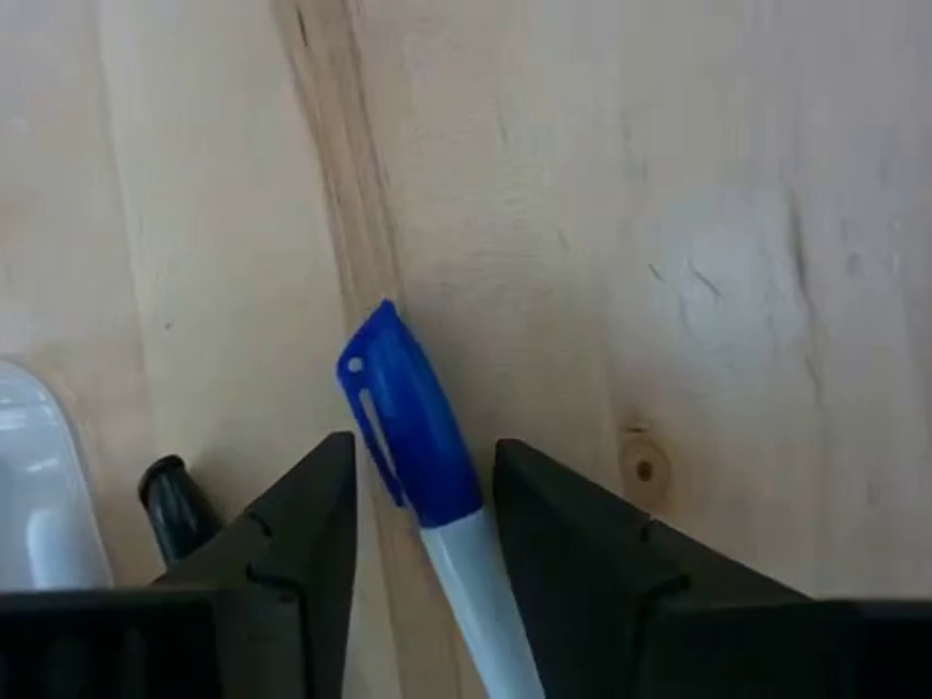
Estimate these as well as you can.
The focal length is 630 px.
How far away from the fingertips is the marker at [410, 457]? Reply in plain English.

Around 1.0 cm to the marker at [410, 457].

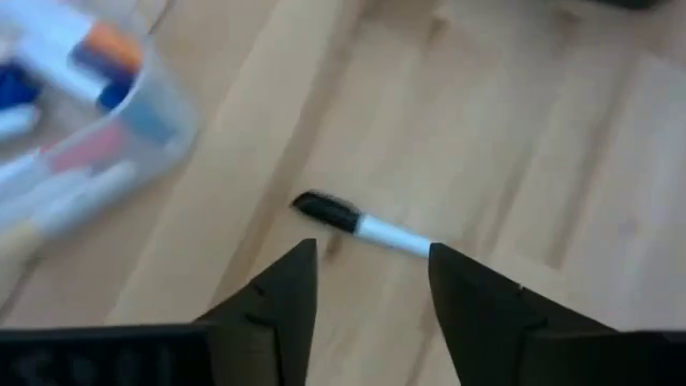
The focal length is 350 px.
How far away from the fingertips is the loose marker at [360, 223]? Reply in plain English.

Around 8.0 cm to the loose marker at [360, 223].

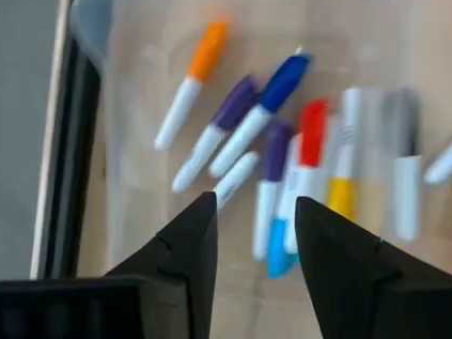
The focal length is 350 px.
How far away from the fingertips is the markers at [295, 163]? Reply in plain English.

Around 9.4 cm to the markers at [295, 163].

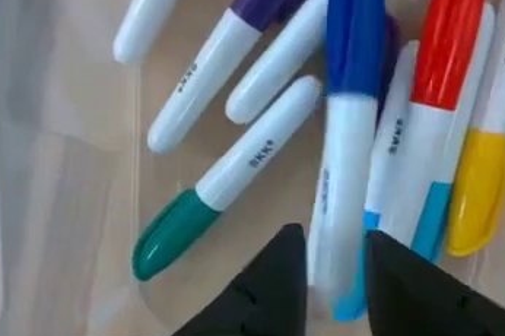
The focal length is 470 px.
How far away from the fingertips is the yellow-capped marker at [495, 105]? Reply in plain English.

Around 6.2 cm to the yellow-capped marker at [495, 105].

